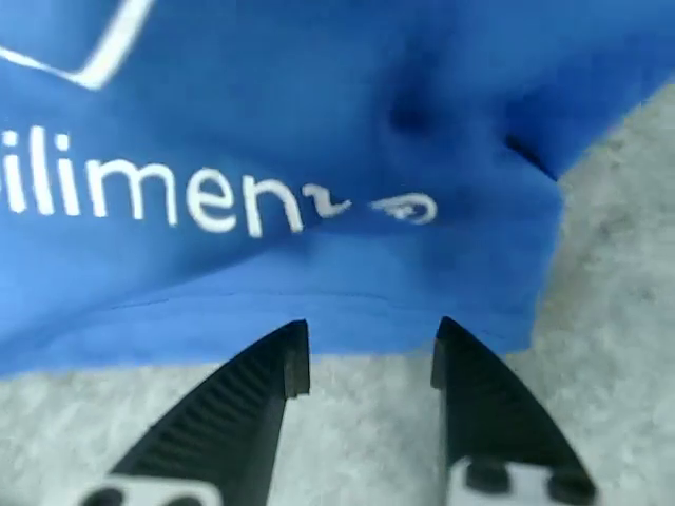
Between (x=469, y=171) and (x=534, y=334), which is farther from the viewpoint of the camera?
(x=534, y=334)

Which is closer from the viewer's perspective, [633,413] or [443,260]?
[443,260]

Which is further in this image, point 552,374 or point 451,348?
point 552,374

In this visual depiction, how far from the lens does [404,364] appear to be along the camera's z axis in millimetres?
169

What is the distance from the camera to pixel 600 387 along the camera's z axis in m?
0.172

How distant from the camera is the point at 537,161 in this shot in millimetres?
140

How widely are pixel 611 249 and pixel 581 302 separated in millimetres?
20

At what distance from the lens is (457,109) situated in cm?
13.3

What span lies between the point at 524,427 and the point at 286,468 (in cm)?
12.3

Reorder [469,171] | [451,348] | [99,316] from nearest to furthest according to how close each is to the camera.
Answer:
1. [451,348]
2. [469,171]
3. [99,316]

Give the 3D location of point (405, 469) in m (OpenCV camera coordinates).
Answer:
(0.027, 0.084, 0.185)

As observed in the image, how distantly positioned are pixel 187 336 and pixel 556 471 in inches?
4.90

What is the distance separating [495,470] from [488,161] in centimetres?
8.7

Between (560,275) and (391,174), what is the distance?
67 millimetres

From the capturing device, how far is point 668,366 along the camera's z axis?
169 mm

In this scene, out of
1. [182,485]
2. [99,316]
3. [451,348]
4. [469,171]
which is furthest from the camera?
[99,316]

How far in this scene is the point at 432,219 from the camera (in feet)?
0.481

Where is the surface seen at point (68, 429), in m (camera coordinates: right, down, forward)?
(-0.101, 0.066, 0.180)

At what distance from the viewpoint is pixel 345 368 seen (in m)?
0.170

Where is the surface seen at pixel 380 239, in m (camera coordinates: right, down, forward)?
(0.014, -0.004, 0.152)

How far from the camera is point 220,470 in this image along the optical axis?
82 millimetres

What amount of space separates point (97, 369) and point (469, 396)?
0.440 feet

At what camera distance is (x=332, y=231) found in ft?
0.492
